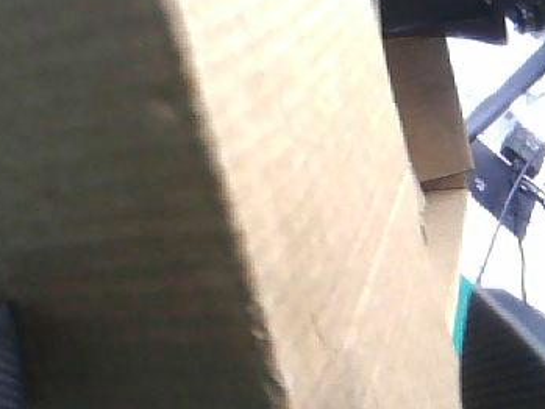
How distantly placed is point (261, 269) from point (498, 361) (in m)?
0.034

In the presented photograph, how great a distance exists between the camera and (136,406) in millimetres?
118

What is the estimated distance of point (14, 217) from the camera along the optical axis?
11.1cm

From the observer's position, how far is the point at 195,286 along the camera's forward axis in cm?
10.7

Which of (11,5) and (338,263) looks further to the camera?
(338,263)

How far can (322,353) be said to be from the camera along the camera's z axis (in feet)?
0.419

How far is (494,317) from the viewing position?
109 mm

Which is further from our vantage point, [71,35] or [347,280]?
[347,280]

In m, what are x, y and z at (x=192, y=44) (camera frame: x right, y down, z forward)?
(-0.010, -0.020, 0.097)

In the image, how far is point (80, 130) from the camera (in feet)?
0.337

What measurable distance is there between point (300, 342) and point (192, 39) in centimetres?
5.0

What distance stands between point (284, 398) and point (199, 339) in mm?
15

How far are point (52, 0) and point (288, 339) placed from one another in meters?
0.058

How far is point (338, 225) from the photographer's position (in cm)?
14.6

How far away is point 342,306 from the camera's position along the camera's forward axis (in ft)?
0.463

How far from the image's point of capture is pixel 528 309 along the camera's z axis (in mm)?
112

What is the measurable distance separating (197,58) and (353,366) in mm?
69

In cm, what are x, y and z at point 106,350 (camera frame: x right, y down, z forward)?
(-2.5, 2.2, 11.5)

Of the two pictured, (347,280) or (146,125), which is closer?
(146,125)

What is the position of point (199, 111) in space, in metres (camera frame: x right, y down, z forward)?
(-0.009, -0.012, 0.098)
